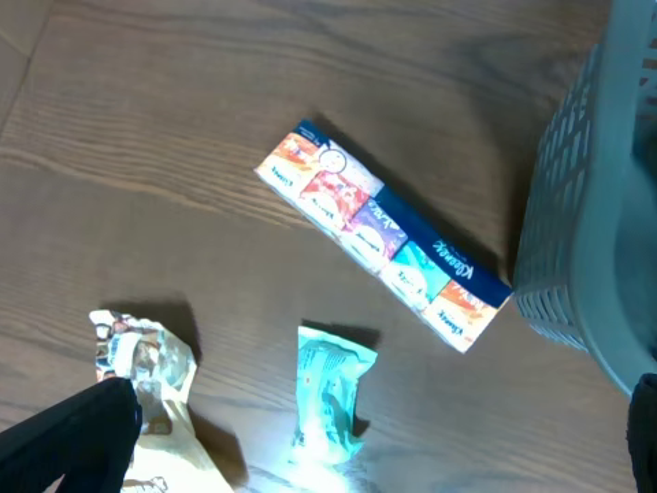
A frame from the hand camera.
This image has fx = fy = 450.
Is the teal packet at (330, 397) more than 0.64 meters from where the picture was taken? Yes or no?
No.
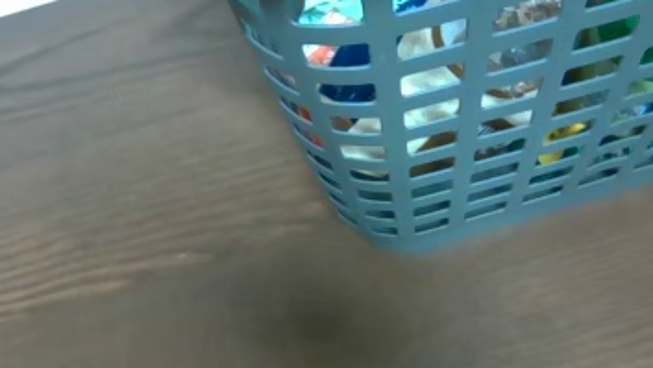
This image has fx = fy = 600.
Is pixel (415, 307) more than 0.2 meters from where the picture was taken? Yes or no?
Yes.
